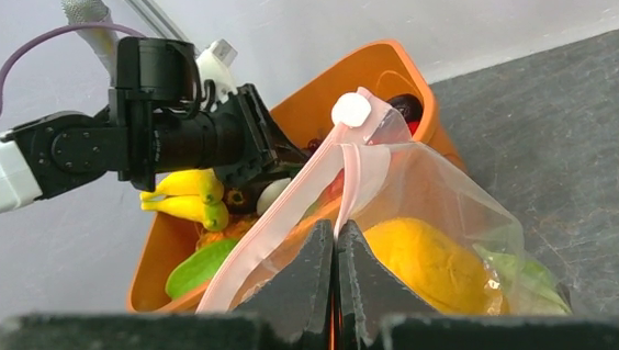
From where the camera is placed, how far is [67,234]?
0.82 m

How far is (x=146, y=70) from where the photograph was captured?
41.5 cm

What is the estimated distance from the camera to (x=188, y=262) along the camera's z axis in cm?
54.7

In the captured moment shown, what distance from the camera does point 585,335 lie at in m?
0.03

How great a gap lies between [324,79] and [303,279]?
0.54m

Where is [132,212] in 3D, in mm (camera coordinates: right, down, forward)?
(-324, 69, 896)

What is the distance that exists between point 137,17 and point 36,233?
44.6 cm

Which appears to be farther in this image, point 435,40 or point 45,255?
point 45,255

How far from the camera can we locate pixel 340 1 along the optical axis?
0.76 metres

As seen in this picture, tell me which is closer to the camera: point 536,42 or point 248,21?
point 536,42

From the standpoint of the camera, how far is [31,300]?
76.7 centimetres

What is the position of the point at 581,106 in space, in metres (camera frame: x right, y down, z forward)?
(0.312, -0.078, 0.521)

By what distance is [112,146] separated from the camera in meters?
0.41

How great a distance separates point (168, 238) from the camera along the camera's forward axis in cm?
61.2

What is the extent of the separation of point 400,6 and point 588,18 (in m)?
0.26

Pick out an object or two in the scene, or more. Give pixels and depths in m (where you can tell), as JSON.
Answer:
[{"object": "white slider", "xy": [352, 110], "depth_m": 0.197}, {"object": "pink zipper", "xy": [291, 219]}]

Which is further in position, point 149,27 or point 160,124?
point 149,27

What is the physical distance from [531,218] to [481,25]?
1.137ft
